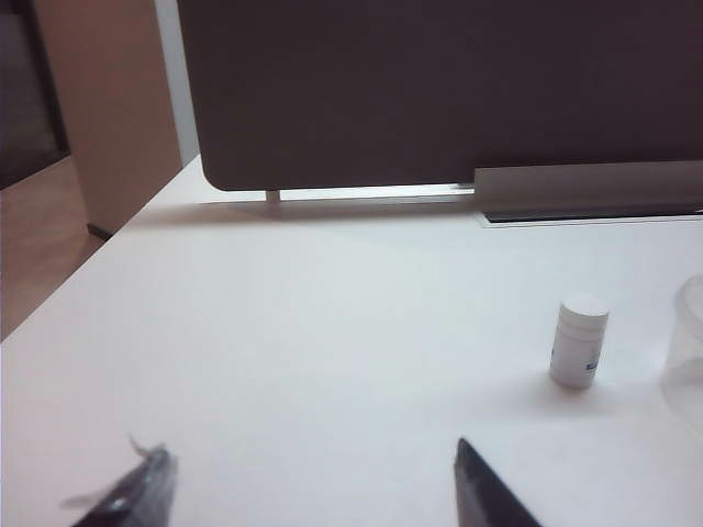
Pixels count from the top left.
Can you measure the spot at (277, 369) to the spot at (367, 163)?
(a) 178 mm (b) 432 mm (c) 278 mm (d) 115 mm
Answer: b
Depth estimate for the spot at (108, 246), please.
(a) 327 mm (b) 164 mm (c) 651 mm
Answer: c
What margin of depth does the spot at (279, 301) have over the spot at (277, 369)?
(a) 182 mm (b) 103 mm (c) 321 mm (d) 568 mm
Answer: b
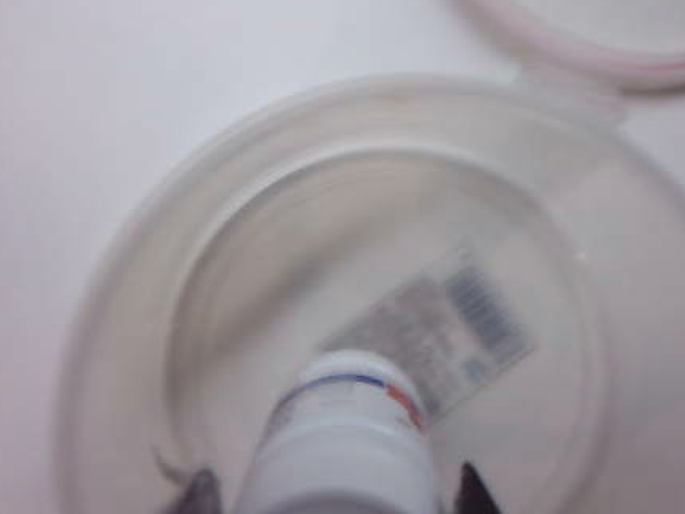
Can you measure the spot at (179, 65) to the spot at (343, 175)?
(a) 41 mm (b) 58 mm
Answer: b
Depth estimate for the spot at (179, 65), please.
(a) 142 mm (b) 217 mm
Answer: b
